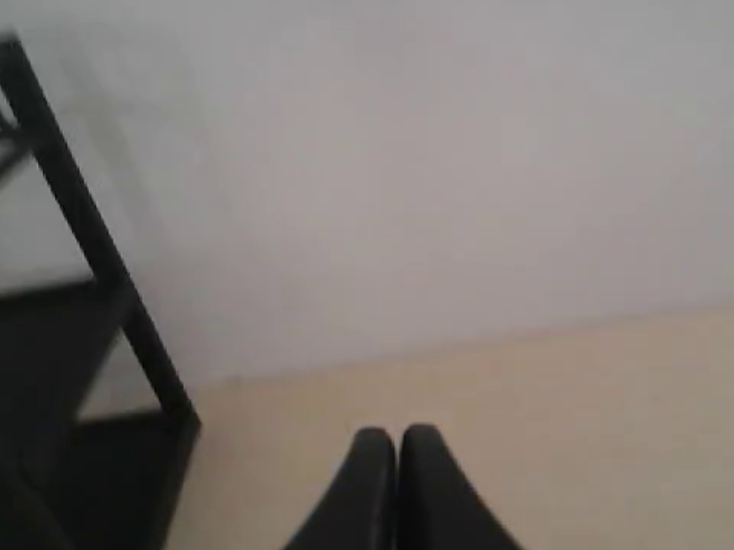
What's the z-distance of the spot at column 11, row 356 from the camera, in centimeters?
54 centimeters

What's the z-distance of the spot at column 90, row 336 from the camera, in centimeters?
54 centimeters

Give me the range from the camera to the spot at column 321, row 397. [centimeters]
72 centimeters

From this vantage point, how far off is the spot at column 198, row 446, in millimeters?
700 millimeters

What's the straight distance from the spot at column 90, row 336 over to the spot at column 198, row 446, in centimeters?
20 centimeters

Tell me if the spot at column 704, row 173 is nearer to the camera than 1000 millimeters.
yep

